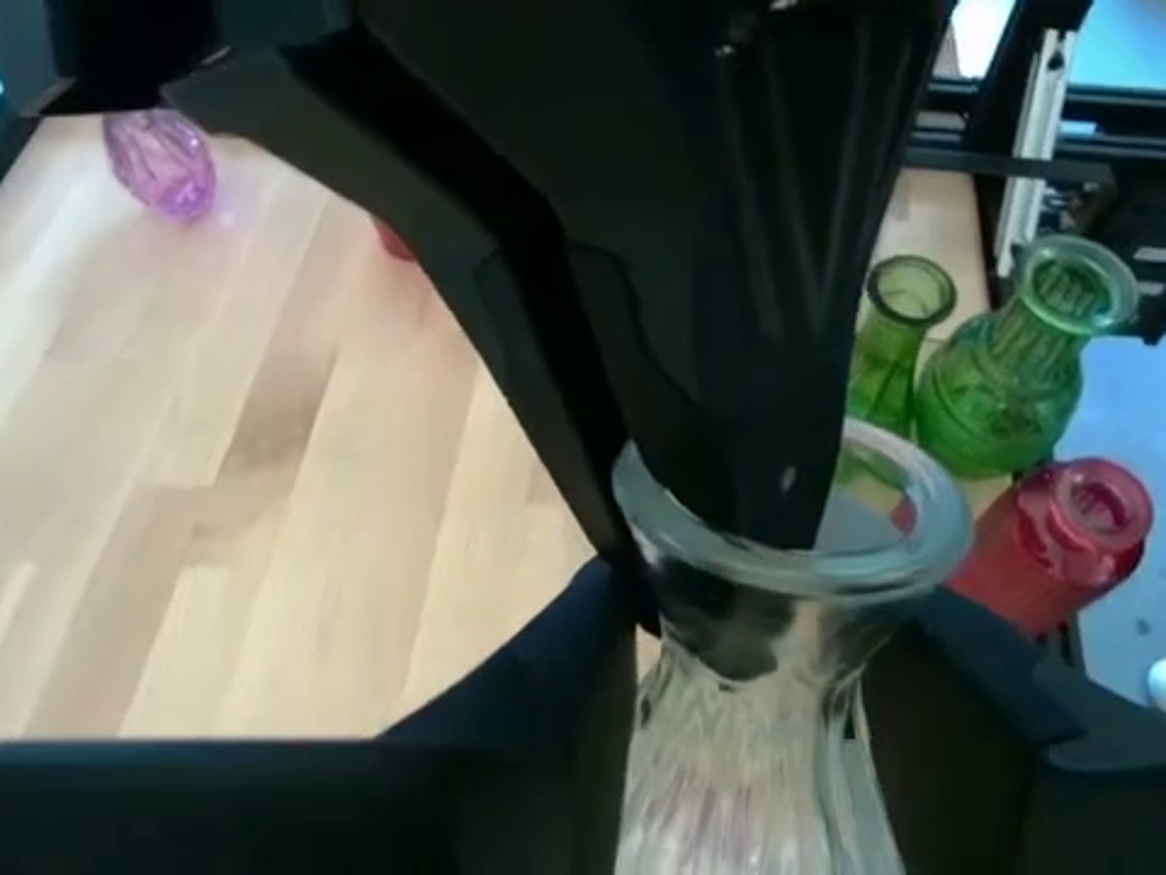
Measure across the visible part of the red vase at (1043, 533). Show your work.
Real size ≈ 5.0 cm
Edges: (1003, 493), (1104, 594)
Apparent size = √((1104 − 1003)² + (594 − 493)²) = 143 px
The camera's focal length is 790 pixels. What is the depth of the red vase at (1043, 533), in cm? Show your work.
Distance = focal length × real size ÷ apparent size = 790 × 5.0 ÷ 143 = 27.6 cm
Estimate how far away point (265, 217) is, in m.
0.56
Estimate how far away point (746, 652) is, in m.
0.09
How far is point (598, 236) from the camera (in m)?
0.07
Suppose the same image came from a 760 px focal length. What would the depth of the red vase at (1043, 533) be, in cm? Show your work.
Distance = focal length × real size ÷ apparent size = 760 × 5.0 ÷ 143 = 26.6 cm
